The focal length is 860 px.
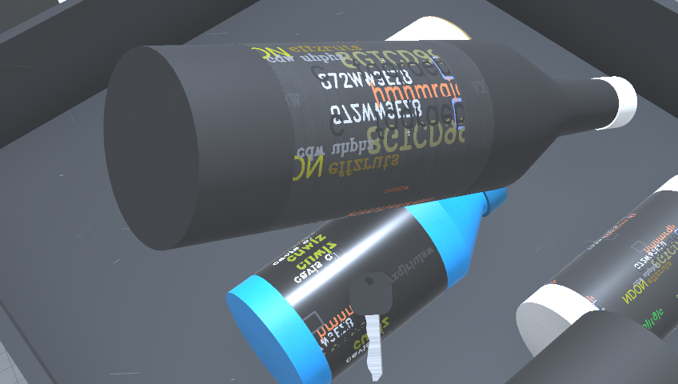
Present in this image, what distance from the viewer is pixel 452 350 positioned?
44.8 centimetres

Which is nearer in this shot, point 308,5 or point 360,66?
point 360,66

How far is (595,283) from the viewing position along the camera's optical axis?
401 millimetres

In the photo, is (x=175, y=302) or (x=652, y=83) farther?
(x=652, y=83)

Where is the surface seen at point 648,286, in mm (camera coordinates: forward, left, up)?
(401, -144, -44)

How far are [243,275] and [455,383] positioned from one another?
134 mm

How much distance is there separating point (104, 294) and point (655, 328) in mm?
294

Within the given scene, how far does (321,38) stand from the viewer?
611mm

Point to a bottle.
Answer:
[328, 130]

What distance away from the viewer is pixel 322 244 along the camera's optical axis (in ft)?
1.373

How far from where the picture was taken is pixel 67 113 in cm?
58.4

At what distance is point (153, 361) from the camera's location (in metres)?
0.459

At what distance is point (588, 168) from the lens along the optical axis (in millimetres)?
516

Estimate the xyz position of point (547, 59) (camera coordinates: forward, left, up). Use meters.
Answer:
(0.578, -0.140, 0.089)

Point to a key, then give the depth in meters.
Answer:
[372, 309], 0.398 meters

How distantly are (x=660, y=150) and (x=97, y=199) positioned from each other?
346 mm

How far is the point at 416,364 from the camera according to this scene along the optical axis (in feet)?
1.459

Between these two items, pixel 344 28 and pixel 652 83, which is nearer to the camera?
pixel 652 83

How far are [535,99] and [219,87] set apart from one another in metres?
0.167
